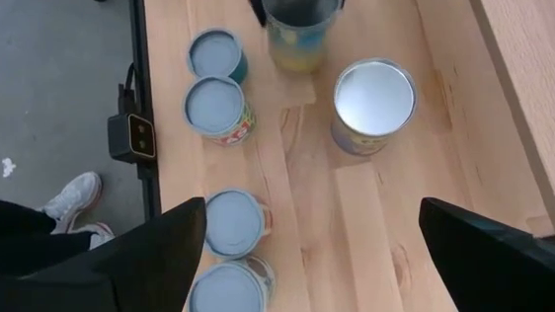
Operator: I'm checking: the point at (127, 151) further than 620 mm from the camera? True or false?
Robot: false
Operator: Based on this photo, what's the distance between the point at (350, 149) and the point at (96, 49) (millimetres)?
Robot: around 1416 mm
Operator: Which one is more distant from the lens: the point at (373, 126) or the point at (96, 49)?
Robot: the point at (96, 49)
Operator: distance from camera to the point at (350, 149) (millimetres)?
Robot: around 333 mm
